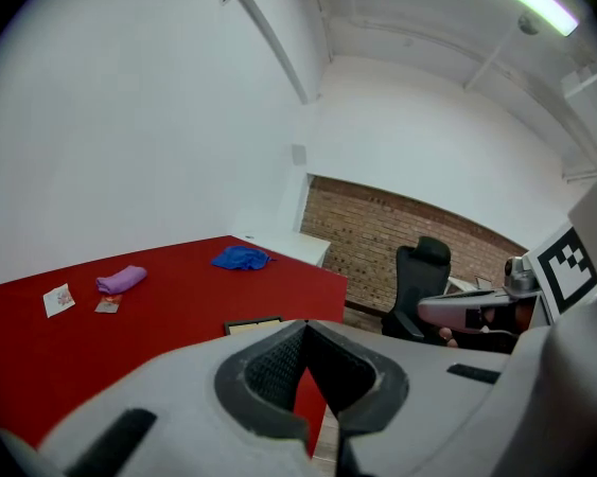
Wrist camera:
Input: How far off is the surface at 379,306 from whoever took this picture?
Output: 174 centimetres
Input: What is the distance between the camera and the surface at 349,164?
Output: 154 centimetres
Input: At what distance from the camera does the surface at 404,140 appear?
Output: 133 centimetres
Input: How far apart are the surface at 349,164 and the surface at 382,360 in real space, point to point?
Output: 177 centimetres
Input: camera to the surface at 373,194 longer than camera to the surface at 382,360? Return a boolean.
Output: true
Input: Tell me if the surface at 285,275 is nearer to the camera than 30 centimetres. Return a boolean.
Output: false
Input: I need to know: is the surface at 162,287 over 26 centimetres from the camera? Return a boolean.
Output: true
